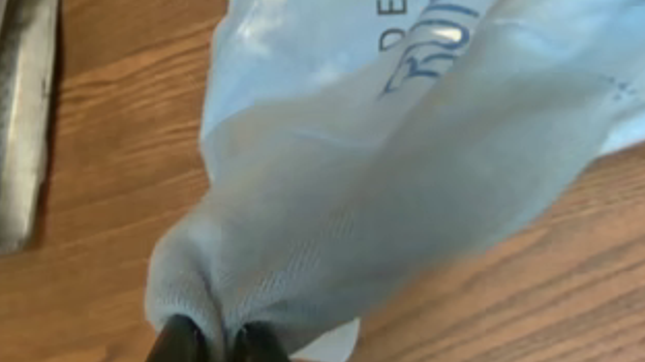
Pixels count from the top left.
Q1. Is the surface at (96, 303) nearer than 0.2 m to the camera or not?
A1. nope

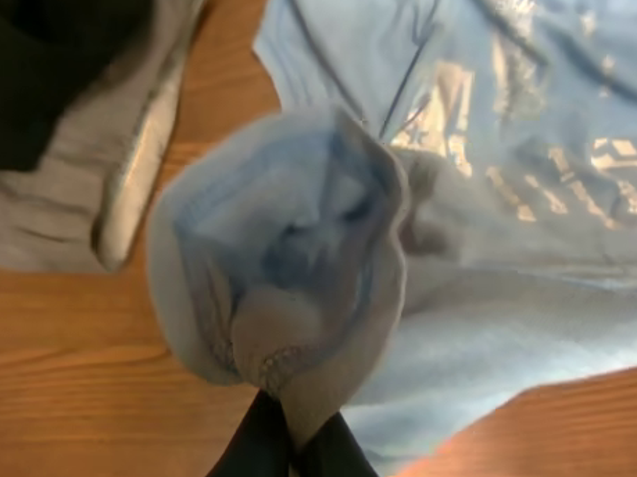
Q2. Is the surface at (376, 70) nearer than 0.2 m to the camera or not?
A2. nope

